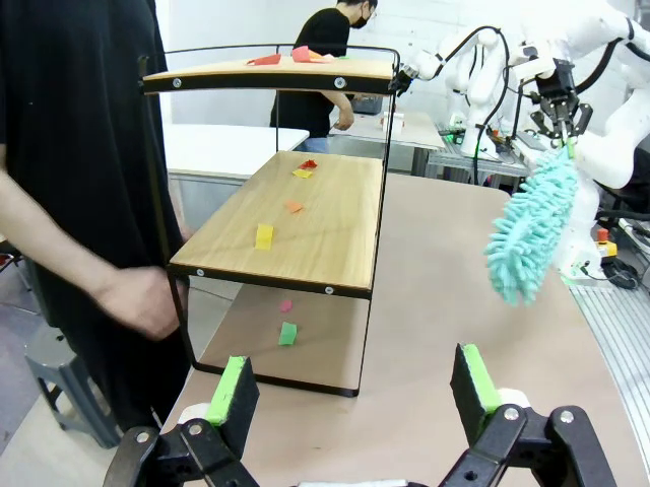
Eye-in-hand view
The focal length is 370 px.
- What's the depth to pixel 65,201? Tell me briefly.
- Close to 15.9 inches.
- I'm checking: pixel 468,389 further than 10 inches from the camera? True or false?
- False
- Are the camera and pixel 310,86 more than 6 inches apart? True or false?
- True
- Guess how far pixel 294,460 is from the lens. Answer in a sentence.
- I'd estimate 13.0 inches.
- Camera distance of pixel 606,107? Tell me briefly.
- Around 106.3 inches.
